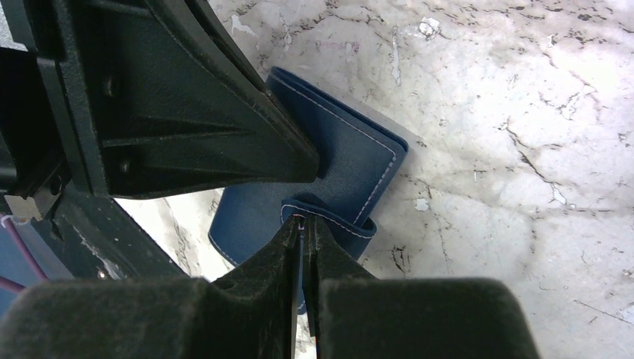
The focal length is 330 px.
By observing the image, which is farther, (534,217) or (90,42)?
(534,217)

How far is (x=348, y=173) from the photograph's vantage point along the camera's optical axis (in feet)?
0.468

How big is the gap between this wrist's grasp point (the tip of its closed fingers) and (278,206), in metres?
0.020

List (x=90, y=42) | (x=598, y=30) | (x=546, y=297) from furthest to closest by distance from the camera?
1. (x=546, y=297)
2. (x=598, y=30)
3. (x=90, y=42)

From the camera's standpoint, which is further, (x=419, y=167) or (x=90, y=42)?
(x=419, y=167)

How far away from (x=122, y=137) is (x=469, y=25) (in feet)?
0.419

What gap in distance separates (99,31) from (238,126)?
47 millimetres

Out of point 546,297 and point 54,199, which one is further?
point 546,297

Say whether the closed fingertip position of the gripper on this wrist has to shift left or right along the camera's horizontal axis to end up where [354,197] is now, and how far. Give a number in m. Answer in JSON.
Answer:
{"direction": "right", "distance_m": 0.022}

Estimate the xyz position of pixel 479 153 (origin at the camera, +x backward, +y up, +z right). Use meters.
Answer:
(-0.128, 0.011, 0.064)

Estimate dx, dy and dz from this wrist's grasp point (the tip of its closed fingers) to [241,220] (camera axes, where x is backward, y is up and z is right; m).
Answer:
(-0.025, -0.002, -0.035)

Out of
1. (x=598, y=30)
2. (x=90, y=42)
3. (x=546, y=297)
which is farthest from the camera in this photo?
(x=546, y=297)

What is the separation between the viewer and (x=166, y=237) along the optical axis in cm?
24.2

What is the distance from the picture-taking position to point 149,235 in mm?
254

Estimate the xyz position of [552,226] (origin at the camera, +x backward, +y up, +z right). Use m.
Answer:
(-0.122, -0.017, 0.088)

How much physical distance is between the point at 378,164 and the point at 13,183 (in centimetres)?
11.9

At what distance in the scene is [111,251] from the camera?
286 mm

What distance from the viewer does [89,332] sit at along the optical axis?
0.030 meters

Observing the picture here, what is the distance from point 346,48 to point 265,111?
2.24 inches

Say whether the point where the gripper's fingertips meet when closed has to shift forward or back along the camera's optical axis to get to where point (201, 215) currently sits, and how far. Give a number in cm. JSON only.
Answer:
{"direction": "forward", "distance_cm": 6.8}

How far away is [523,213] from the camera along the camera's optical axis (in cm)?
12.5

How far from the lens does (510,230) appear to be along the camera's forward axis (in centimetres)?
12.9

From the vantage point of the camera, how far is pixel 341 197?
5.76 inches

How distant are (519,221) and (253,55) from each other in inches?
5.78

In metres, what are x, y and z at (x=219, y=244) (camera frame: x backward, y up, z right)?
(-0.185, -0.036, -0.057)

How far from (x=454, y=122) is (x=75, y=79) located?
0.127 metres

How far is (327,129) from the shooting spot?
0.143 metres
